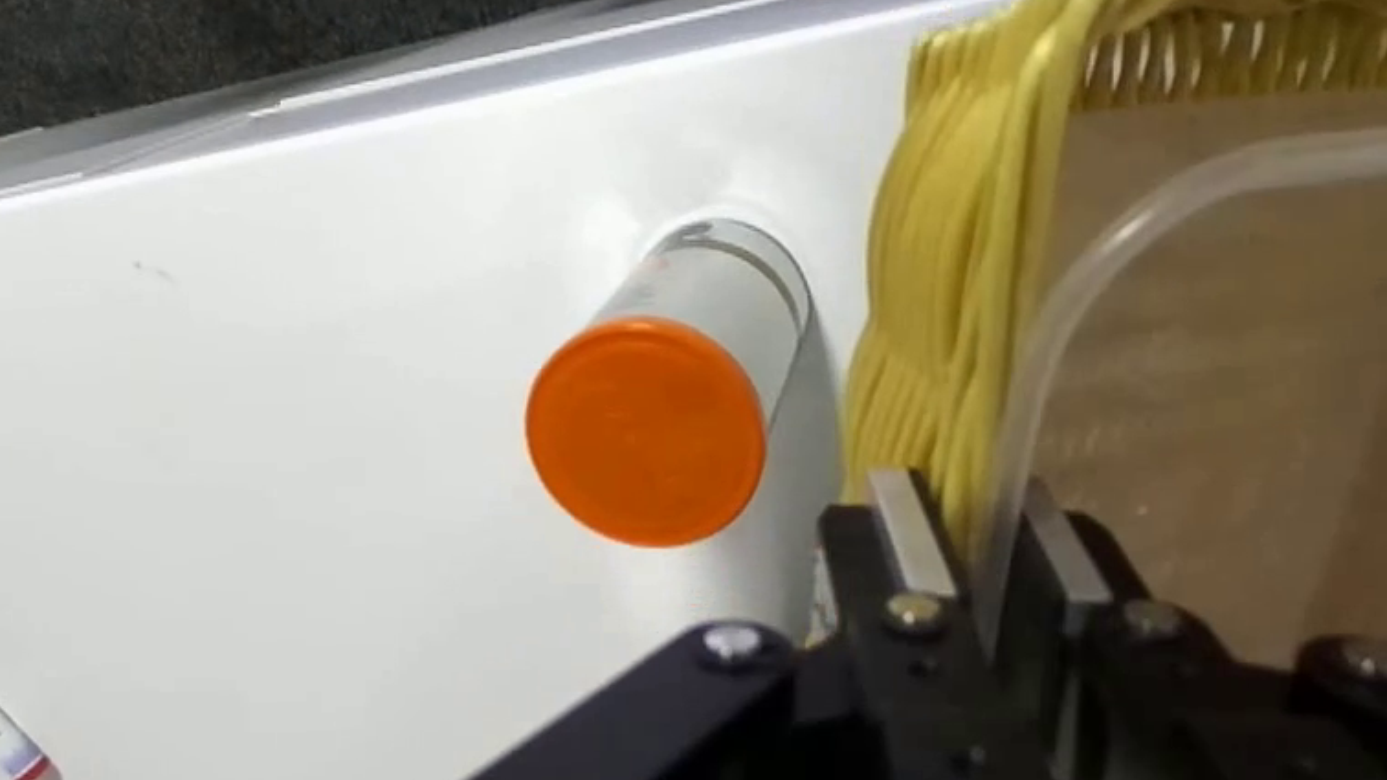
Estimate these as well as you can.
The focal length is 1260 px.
Hey, how wide's the orange lid? Use a full sentence.
The orange lid is approximately 7.5 centimeters in width.
Guess how far the orange lid is from the lens. Use a full sentence.
In camera coordinates, the orange lid has a depth of 38.4 centimeters.
